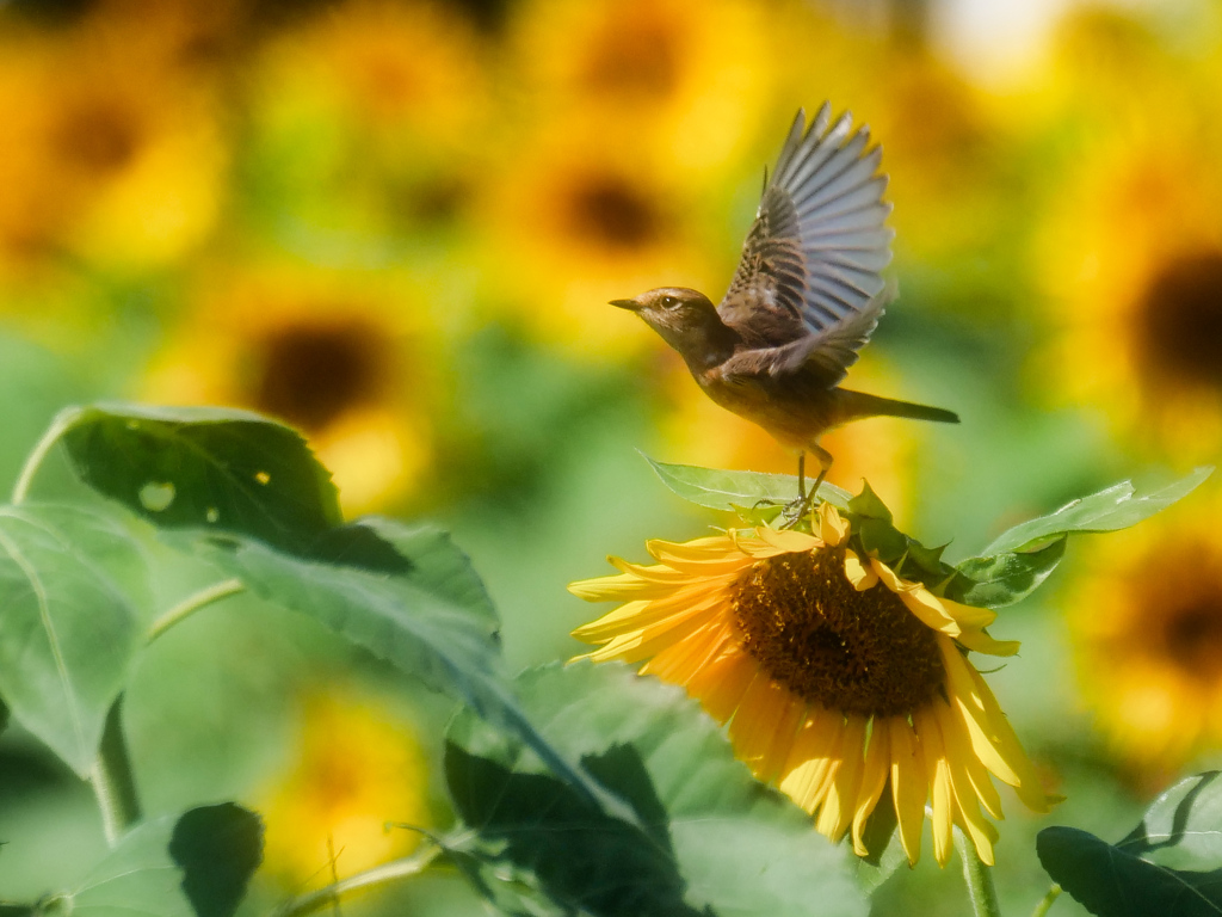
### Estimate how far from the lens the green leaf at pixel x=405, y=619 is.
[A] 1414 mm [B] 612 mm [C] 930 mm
[B]

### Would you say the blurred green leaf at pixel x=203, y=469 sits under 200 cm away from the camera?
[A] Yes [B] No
[A]

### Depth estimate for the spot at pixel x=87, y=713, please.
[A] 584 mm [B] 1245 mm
[A]

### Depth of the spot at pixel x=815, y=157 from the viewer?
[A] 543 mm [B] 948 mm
[B]

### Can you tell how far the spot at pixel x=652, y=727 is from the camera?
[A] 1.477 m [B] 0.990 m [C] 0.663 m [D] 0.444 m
[C]

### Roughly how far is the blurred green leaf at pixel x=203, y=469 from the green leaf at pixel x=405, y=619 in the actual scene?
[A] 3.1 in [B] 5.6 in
[B]

